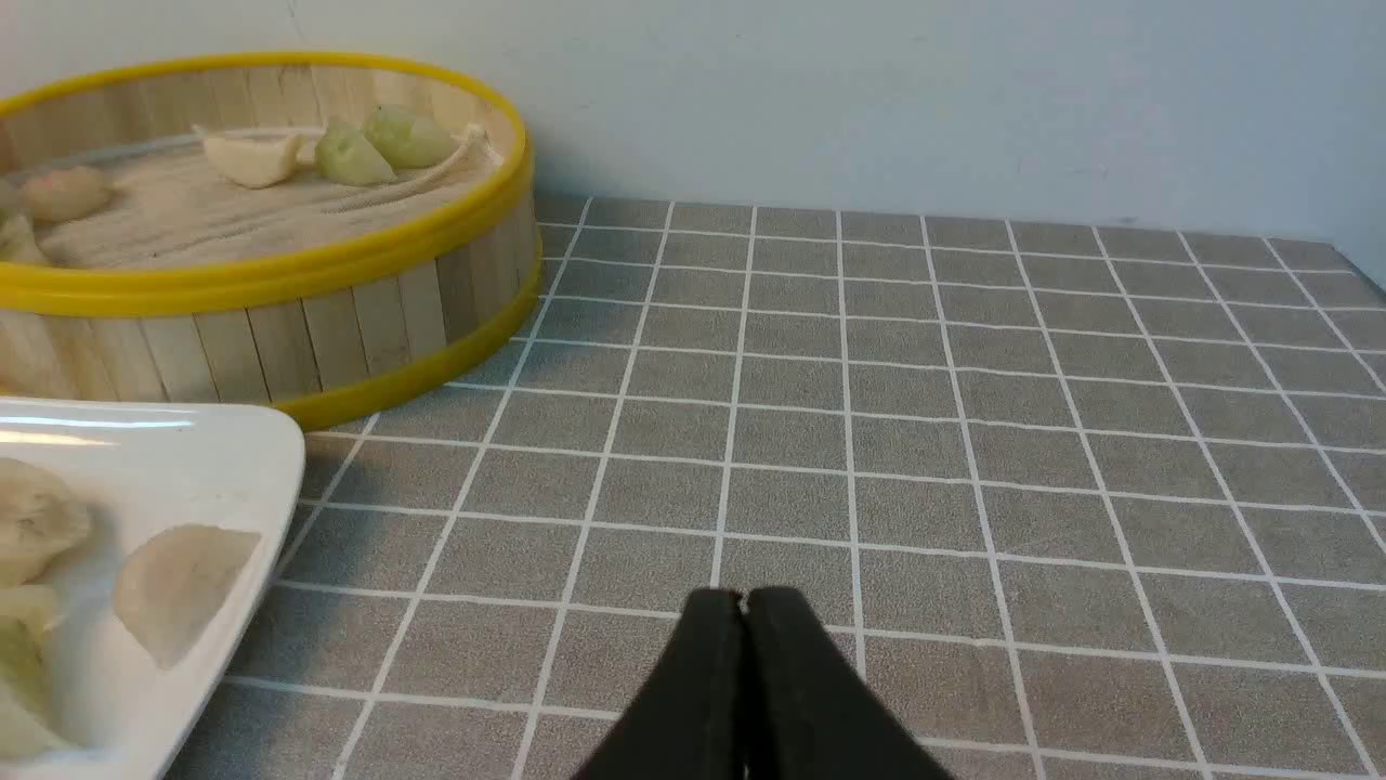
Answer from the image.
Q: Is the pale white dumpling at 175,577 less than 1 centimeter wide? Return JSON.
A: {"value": false}
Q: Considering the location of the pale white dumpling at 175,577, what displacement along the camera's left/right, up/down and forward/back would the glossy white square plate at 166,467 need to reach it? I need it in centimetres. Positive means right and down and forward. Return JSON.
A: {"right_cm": 3.2, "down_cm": 2.9, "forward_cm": -5.3}
